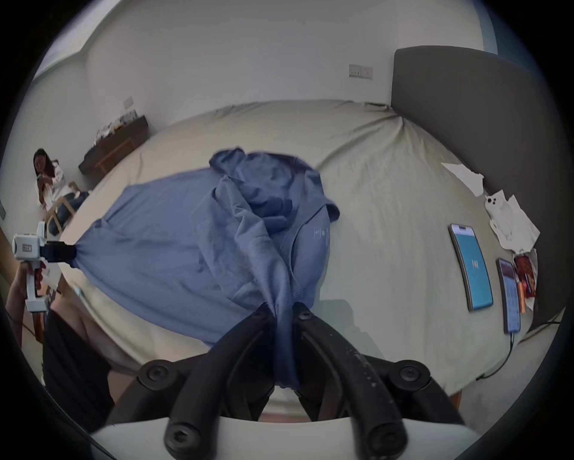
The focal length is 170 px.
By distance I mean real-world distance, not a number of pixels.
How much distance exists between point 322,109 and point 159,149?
90.0 centimetres

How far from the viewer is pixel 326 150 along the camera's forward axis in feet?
1.347

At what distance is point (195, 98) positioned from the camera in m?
1.016

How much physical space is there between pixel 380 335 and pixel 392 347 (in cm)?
2.3

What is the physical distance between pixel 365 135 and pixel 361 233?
0.429 m

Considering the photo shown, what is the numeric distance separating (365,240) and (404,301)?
4.10 inches

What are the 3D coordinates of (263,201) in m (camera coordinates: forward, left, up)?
(0.219, 0.031, 0.038)

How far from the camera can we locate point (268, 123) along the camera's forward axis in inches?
24.45

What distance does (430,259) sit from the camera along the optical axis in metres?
0.197

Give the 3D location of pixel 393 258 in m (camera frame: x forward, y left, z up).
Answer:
(0.209, -0.151, -0.039)

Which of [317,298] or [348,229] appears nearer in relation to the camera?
[317,298]

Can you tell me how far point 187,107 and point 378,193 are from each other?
65.21 inches

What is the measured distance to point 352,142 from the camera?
1.438 feet

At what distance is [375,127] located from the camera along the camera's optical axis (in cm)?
53.5

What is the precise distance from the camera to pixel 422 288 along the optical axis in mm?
175

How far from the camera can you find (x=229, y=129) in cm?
63.3

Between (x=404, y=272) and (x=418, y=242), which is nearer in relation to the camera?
(x=404, y=272)

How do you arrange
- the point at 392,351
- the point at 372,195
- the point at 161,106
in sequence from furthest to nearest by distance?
the point at 161,106 > the point at 372,195 > the point at 392,351

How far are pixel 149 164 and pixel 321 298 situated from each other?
2.685 ft

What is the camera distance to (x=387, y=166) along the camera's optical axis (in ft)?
1.154

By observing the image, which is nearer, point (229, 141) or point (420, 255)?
point (420, 255)

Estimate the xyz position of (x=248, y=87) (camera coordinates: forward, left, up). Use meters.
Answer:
(0.966, 0.290, 1.082)

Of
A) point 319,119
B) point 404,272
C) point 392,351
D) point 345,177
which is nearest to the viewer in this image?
point 392,351
